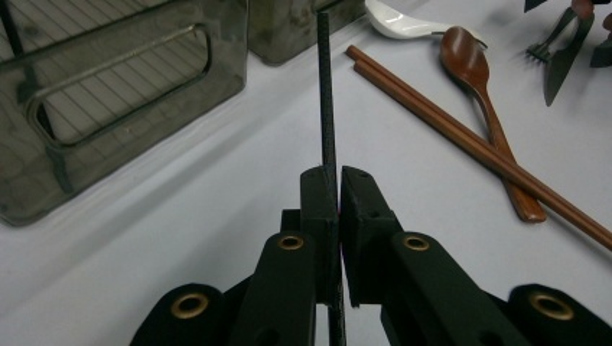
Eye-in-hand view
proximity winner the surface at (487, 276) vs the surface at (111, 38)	The surface at (111, 38).
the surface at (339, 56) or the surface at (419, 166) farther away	The surface at (339, 56).
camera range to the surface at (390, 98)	0.240 m.
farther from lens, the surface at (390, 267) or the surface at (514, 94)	The surface at (514, 94).
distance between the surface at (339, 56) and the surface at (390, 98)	0.055 m.
